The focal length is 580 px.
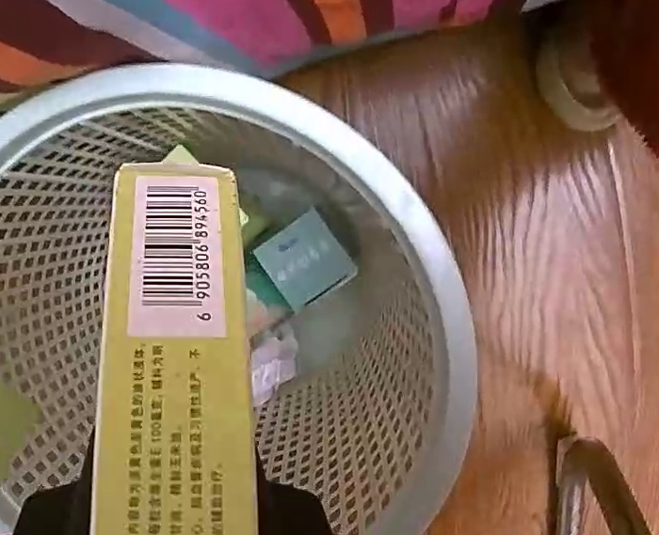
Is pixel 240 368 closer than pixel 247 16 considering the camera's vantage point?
Yes

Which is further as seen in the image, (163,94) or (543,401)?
(543,401)

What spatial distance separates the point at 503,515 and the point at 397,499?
298 mm

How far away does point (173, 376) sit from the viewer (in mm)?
85

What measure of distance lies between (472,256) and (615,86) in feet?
0.577

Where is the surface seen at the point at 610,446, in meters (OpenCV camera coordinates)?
(0.259, 0.148, 0.453)

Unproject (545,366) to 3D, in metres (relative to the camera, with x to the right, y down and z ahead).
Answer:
(0.179, 0.075, 0.442)

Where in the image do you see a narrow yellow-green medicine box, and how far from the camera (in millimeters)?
(176,395), 83 millimeters

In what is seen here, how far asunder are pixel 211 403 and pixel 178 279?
0.024 m

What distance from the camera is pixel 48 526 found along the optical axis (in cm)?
7.5

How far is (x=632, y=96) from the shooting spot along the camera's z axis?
26.9 cm

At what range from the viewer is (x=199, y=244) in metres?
0.101

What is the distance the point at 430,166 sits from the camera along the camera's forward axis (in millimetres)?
418

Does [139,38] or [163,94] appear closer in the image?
[139,38]

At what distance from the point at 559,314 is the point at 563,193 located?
0.303 feet

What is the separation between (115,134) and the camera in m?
0.240

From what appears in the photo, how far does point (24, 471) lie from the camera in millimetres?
258

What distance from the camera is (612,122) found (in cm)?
37.2
